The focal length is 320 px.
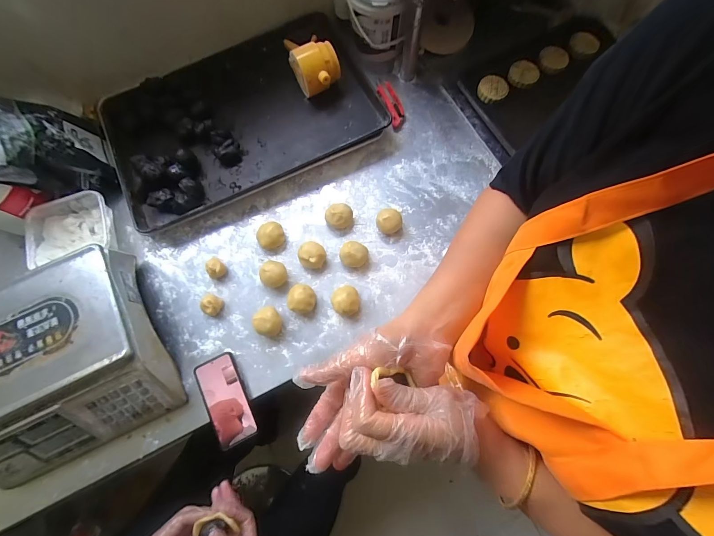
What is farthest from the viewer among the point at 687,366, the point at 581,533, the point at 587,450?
the point at 581,533

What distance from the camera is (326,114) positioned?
780mm

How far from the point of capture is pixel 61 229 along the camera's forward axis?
0.694 meters

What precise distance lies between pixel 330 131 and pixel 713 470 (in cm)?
76.1

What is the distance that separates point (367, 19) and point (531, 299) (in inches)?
29.72

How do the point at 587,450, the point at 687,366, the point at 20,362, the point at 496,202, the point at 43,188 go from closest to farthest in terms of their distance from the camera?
the point at 687,366 < the point at 587,450 < the point at 496,202 < the point at 20,362 < the point at 43,188

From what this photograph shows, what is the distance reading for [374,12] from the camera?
0.707m

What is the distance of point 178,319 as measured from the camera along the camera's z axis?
2.198 feet

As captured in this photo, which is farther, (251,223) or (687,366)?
(251,223)

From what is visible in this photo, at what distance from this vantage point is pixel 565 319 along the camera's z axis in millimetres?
245

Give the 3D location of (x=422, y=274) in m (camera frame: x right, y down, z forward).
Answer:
(0.141, 0.015, 0.691)

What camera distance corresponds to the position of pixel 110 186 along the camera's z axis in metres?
0.720

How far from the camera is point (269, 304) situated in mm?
674

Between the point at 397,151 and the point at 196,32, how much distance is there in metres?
0.881

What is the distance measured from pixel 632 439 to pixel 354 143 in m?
0.668

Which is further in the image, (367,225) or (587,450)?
(367,225)

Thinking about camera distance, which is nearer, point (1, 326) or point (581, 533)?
point (581, 533)

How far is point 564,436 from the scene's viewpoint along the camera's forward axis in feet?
0.781

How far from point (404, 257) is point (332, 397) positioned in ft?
1.346

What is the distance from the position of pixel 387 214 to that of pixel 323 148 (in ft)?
0.702

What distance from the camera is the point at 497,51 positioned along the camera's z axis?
807 millimetres

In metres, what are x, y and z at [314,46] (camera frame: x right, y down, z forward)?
(-0.093, -0.484, 0.704)

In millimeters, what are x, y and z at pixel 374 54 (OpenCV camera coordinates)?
(44, -542, 818)
